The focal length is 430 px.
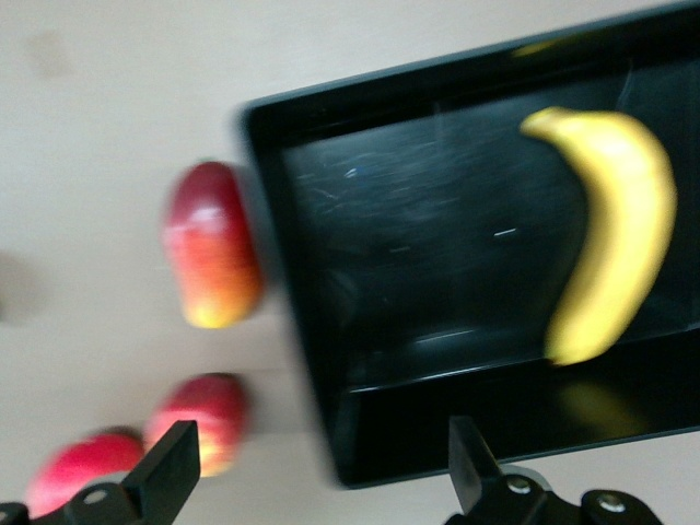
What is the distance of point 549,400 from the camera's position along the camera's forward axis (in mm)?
302

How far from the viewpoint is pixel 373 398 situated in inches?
13.80

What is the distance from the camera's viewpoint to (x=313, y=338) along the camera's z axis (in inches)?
10.97

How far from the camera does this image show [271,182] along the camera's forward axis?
0.847ft

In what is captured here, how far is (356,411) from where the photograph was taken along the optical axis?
33.8cm

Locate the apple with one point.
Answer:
(202, 420)

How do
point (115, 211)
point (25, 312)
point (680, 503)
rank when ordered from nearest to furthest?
point (115, 211), point (25, 312), point (680, 503)

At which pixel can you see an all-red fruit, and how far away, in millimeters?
[82, 474], 323 millimeters

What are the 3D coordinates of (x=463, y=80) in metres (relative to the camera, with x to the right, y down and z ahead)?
(0.069, -0.117, 0.264)

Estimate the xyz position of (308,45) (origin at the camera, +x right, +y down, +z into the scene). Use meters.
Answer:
(-0.031, -0.156, 0.297)

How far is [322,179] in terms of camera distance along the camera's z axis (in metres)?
0.318

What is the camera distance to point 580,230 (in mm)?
325

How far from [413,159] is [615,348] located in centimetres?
22.6

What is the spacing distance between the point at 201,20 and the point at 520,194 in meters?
0.261

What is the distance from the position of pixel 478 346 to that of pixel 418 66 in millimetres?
227

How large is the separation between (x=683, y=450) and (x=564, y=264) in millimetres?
210

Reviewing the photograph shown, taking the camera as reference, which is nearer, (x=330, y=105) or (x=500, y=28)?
(x=330, y=105)

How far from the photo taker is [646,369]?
12.29 inches

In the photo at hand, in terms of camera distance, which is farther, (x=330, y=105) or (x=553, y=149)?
(x=553, y=149)
